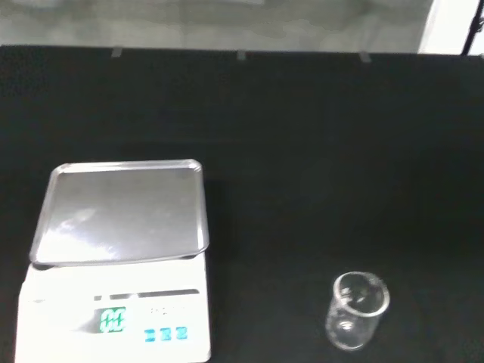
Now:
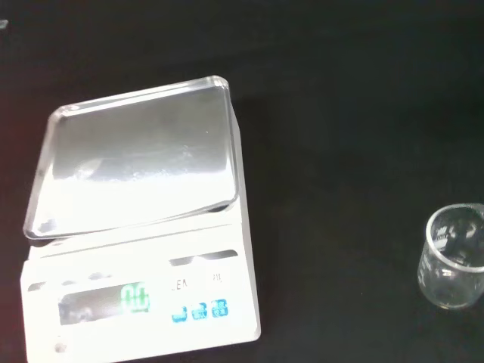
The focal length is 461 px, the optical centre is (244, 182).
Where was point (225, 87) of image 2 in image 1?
[199, 169]
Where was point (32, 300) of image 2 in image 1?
[26, 315]
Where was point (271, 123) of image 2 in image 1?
[223, 201]
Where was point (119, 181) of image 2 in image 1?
[110, 228]
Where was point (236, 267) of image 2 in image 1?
[197, 302]
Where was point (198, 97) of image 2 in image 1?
[176, 173]
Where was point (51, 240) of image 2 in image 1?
[51, 266]
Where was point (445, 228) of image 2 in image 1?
[346, 289]
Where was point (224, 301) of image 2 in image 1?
[185, 328]
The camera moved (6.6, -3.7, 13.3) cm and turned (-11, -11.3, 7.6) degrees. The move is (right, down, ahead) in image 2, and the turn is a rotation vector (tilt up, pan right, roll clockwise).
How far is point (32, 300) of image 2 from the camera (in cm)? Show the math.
In image 1: (26, 315)
Lens distortion: small
Without the rotation = (26, 315) rotated by (11, 11.3, -7.6) degrees = (146, 237)
Shift in x = 146 - 32 = 114 px
Pixels from centre = 146 - 244 = -98 px
Depth = (focal length * move right - pixels from centre * move ahead) / shift = (461 * 6.6 - (-98) * 13.3) / 114 = (3042.6 - (-1303.4)) / 114 = 4346 / 114 = 38.1 cm
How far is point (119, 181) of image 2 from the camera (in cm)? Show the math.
In image 1: (110, 228)
Lens distortion: small
Without the rotation = (110, 228) rotated by (11, 11.3, -7.6) degrees = (206, 150)
Shift in x = 206 - 119 = 87 px
Pixels from centre = 206 - 244 = -38 px
Depth = (focal length * move right - pixels from centre * move ahead) / shift = (461 * 6.6 - (-38) * 13.3) / 87 = (3042.6 - (-505.4)) / 87 = 3548 / 87 = 40.8 cm
